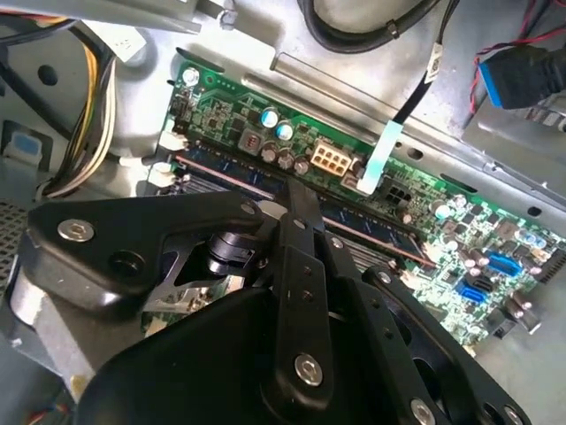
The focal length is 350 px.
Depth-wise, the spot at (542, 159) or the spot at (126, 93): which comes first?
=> the spot at (542, 159)
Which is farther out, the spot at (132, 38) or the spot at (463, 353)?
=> the spot at (132, 38)
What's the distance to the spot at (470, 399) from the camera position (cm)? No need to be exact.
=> 8 cm
